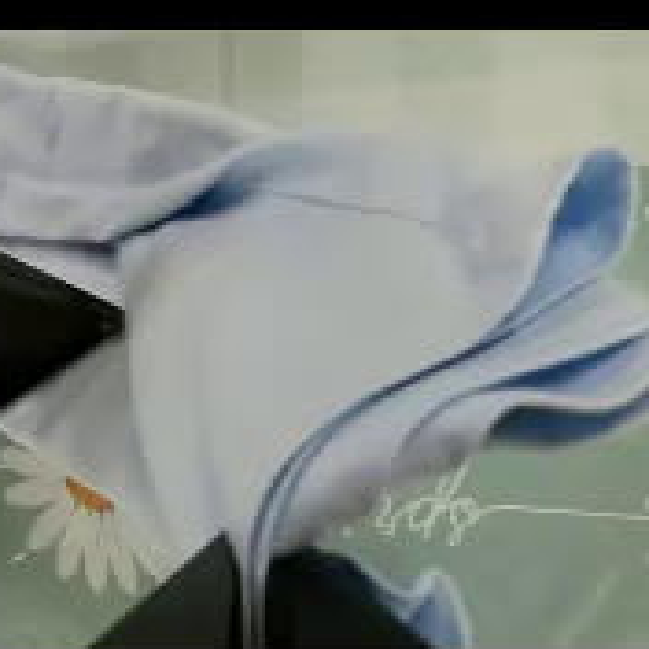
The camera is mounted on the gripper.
distance the point at (525, 141) and the point at (422, 79)
Answer in inches.
about 1.9 in

Which object lies further away from the lens, the point at (625, 123) or the point at (182, 86)?
the point at (182, 86)

how far the point at (558, 127) from the point at (355, 101)
Answer in inches.
about 3.3 in

How far does the point at (558, 127) lie from the point of view of this shot, in inches?
about 13.6 in

How much distance separates the camera from the point at (422, 79), in inches?
about 14.2 in

Estimate the camera's range to the point at (355, 101). Answer in inches.
about 14.5 in

Camera-to-point at (525, 141) range, in inches?
about 13.8 in

